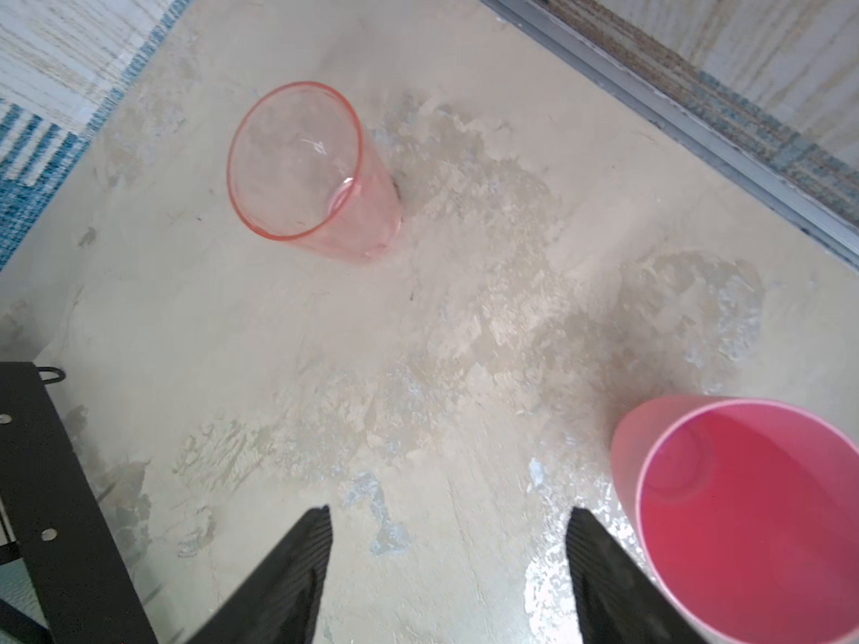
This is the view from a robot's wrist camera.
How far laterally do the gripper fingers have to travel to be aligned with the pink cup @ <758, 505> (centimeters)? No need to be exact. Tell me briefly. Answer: That's 15 centimetres right.
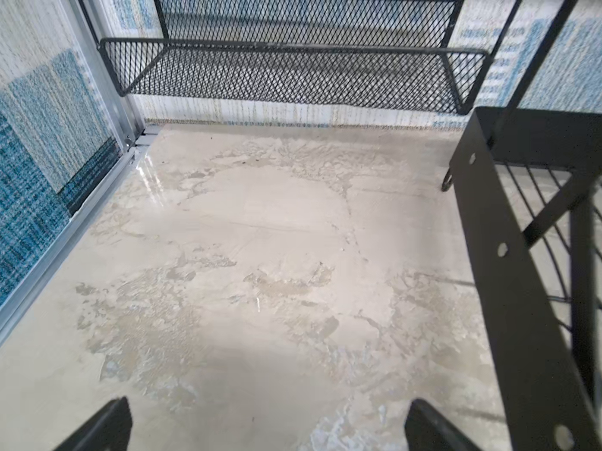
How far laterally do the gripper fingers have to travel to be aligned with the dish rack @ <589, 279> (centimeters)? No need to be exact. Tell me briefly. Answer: That's 14 centimetres right.
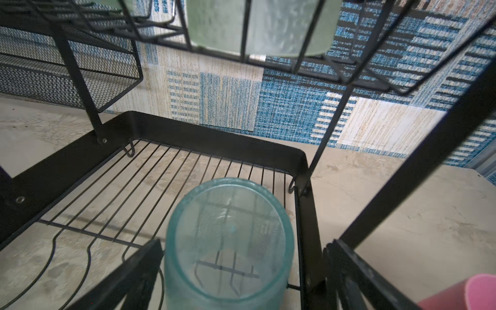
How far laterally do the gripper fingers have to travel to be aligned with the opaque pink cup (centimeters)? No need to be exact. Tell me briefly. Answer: That's 14 centimetres right.
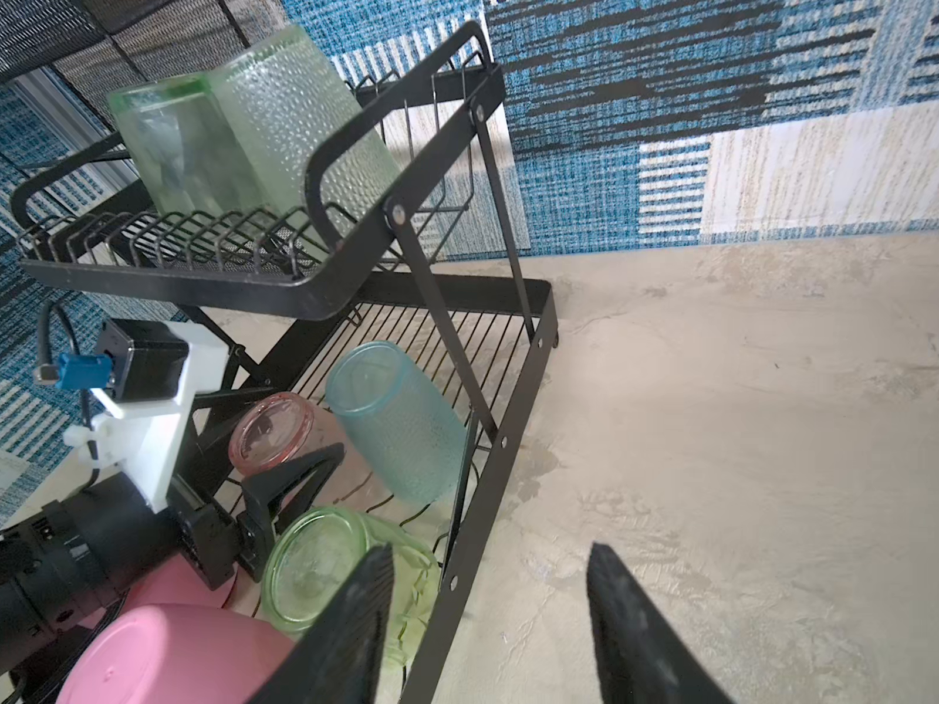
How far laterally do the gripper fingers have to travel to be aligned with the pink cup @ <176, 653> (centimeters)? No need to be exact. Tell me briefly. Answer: That's 16 centimetres left.
